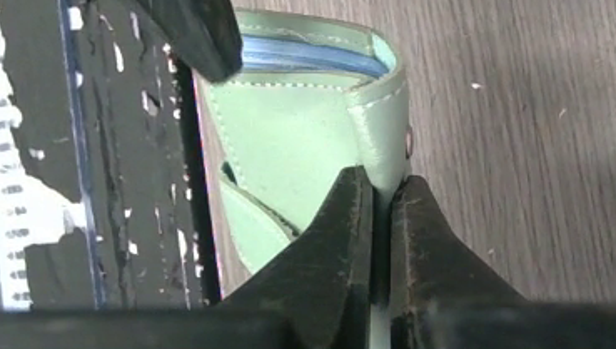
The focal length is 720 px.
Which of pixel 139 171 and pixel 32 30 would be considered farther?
pixel 32 30

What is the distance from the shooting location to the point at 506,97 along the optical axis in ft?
0.832

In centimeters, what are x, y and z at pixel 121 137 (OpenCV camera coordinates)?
(-8.5, -1.8, 34.8)

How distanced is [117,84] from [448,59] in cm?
16.3

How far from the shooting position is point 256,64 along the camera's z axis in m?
0.161

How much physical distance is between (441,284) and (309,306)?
1.7cm

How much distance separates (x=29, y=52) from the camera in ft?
1.216

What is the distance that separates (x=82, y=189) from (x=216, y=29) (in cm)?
23.8

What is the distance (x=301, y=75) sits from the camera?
0.500 feet

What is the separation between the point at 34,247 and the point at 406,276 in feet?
1.055

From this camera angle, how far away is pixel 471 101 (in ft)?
0.855

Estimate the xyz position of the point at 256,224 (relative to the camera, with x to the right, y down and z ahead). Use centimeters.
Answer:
(-1.2, 1.2, 18.1)

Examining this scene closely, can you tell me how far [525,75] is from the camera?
24.9 cm

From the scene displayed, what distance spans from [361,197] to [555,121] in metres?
0.144

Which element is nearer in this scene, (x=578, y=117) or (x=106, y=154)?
(x=578, y=117)

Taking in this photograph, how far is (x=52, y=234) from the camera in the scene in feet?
1.218

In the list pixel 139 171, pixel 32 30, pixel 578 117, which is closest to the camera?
pixel 578 117

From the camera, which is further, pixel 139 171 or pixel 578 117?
pixel 139 171

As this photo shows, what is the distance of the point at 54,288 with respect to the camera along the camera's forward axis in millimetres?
372

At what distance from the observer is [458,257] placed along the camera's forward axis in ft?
0.317

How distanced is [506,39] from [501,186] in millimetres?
53

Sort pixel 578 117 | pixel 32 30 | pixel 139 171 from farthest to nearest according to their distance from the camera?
pixel 32 30, pixel 139 171, pixel 578 117

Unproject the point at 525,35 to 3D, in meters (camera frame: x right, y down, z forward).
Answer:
(0.078, -0.049, 0.248)
